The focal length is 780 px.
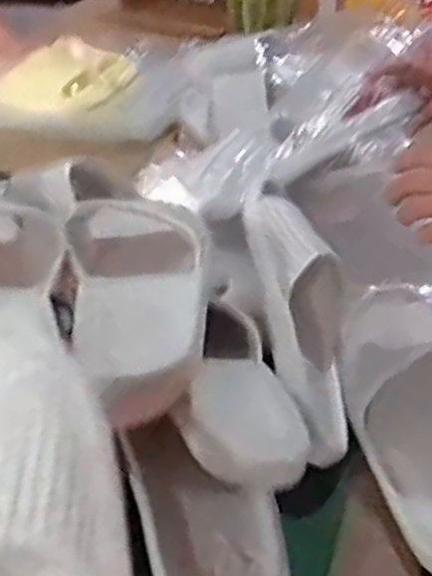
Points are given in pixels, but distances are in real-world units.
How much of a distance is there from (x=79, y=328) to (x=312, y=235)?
0.226 m

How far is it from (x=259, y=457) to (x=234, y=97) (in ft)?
2.146

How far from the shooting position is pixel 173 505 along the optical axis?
0.586 metres

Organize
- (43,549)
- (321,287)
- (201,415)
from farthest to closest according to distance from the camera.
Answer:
(321,287)
(201,415)
(43,549)

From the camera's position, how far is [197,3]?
1749 mm

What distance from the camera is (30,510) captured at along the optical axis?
1.074 feet

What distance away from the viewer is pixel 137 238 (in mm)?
685

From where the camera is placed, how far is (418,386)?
638mm

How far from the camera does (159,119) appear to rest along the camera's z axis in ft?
3.654

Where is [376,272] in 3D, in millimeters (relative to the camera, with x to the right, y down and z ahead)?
(180, -17, 862)

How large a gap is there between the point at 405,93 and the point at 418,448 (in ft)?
1.076

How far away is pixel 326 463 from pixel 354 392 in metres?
0.075

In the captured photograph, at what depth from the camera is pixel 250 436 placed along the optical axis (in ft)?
1.726

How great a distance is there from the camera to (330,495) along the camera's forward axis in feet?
1.978

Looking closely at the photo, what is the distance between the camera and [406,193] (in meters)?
0.603

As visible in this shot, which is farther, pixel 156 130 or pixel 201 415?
pixel 156 130

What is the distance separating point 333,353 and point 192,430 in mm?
191

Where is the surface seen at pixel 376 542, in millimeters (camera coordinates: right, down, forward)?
(119, 184, 589)

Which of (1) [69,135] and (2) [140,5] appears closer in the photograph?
(1) [69,135]

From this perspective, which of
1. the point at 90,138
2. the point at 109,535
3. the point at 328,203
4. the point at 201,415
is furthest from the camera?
the point at 90,138

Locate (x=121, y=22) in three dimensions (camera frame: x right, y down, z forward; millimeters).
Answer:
(-191, -534, 1532)

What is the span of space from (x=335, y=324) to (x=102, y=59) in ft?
2.409

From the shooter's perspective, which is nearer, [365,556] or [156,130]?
[365,556]
